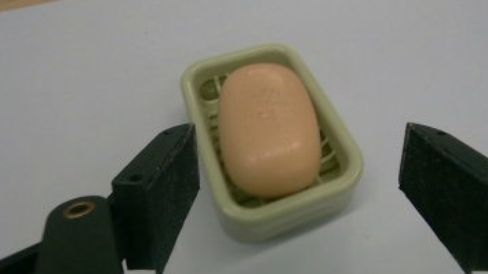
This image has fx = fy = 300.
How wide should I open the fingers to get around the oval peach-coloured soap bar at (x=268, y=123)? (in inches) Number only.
2.2
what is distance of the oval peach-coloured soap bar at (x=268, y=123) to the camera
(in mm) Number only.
162
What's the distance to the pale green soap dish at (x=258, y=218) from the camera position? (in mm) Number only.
146
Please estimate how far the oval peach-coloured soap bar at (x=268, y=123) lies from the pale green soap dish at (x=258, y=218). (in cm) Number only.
5.0
